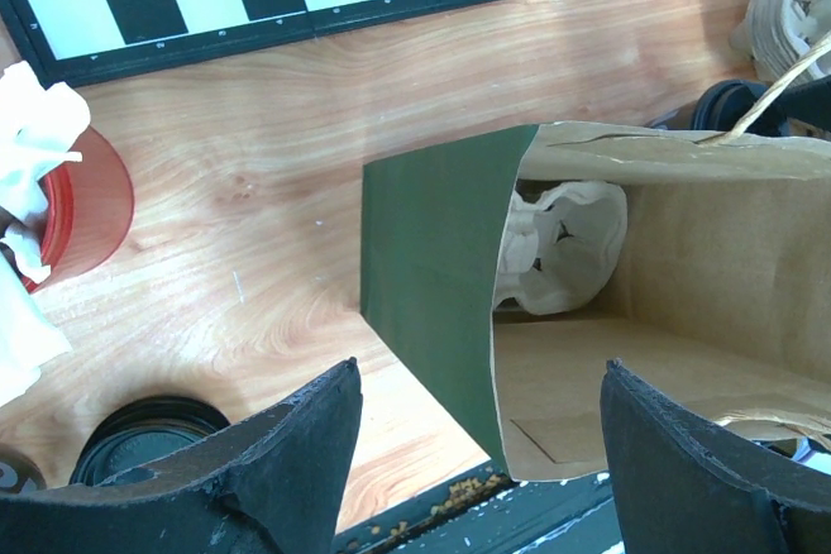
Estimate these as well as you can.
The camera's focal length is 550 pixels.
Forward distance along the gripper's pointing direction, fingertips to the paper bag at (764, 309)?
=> Approx. 4.7 in.
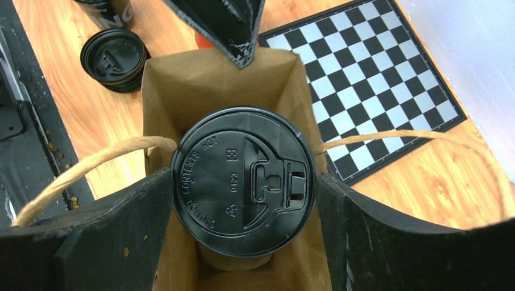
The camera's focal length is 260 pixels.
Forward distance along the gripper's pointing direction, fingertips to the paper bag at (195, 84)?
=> Approx. 3.5 in.
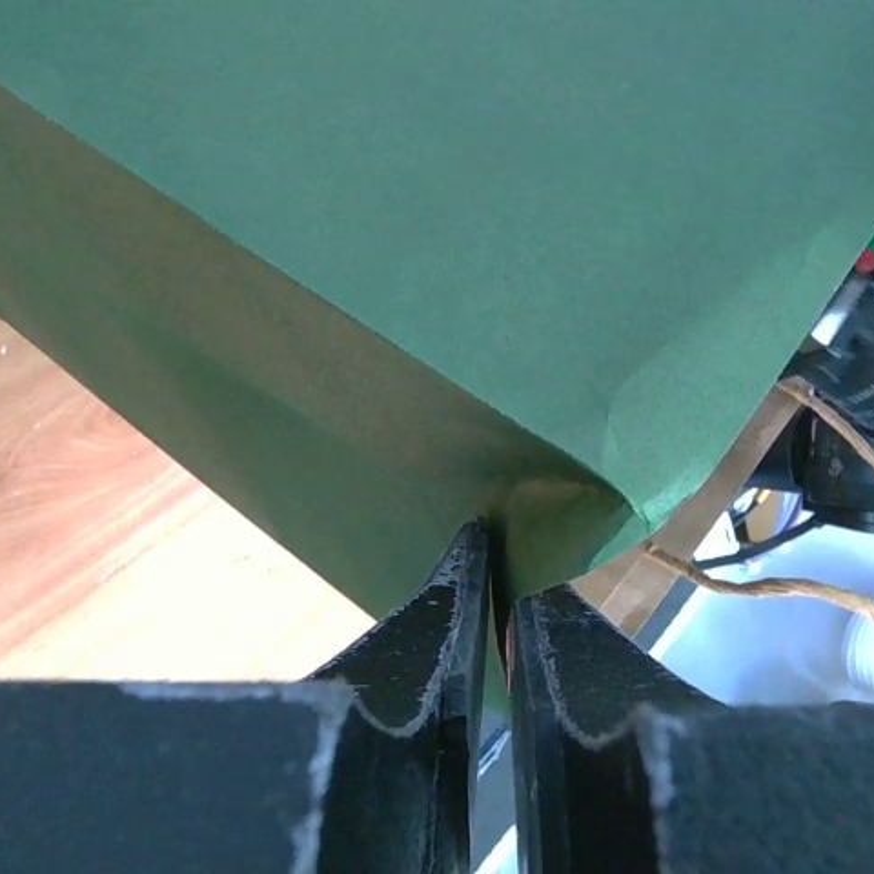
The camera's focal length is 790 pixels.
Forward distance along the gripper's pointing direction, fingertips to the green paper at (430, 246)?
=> Approx. 0.5 in.
